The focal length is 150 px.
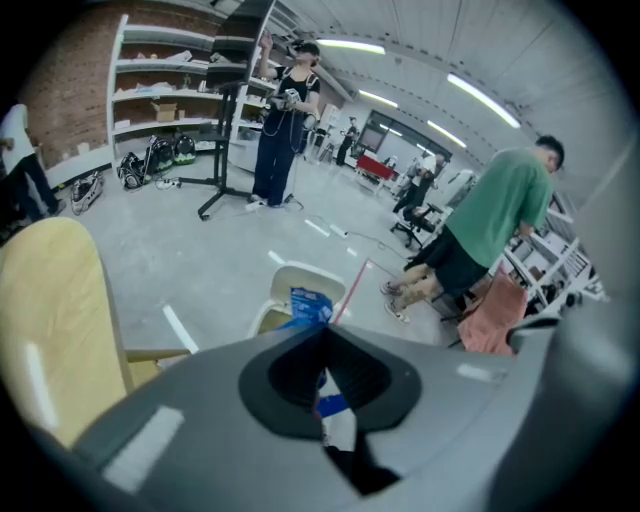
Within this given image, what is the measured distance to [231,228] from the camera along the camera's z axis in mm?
1131

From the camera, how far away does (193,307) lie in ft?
2.103

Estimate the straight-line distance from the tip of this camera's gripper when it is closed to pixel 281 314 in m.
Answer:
0.429

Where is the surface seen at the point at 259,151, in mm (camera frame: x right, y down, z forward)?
(-599, -942, 1252)

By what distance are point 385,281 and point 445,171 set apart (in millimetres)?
5805

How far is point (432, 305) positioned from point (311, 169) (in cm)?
339.5

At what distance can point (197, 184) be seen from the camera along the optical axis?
4.420ft

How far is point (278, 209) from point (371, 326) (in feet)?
4.634

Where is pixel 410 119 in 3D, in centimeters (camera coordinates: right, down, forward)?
(305.7, -444.3, 376.2)

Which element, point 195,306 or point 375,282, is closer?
point 195,306

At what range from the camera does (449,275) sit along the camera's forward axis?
77.4cm

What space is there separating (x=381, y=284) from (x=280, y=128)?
1.701 metres

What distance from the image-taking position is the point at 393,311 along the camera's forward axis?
1.134 meters

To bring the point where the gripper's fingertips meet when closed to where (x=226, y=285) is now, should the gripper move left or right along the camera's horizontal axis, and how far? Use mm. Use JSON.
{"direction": "left", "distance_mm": 582}

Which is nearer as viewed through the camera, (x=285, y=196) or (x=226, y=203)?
(x=226, y=203)

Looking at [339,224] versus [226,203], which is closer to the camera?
[226,203]

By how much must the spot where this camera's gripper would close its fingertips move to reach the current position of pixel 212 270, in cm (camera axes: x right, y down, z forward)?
(-70.0, 8.6, 72.2)

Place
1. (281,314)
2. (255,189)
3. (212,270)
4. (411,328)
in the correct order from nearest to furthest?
(281,314) < (212,270) < (411,328) < (255,189)

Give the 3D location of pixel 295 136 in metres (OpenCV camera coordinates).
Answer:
(-0.234, -1.016, 1.171)

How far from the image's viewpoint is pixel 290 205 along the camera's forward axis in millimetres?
1721

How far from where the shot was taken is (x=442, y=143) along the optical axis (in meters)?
3.716

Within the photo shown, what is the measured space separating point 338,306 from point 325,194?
1891 millimetres

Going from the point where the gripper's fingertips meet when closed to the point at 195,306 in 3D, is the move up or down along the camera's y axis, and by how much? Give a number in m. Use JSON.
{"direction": "down", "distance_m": 0.262}

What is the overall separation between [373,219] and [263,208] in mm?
1761

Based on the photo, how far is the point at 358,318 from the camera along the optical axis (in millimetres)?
1001

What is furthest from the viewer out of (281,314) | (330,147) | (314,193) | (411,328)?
(330,147)

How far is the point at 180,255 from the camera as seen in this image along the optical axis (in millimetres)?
791
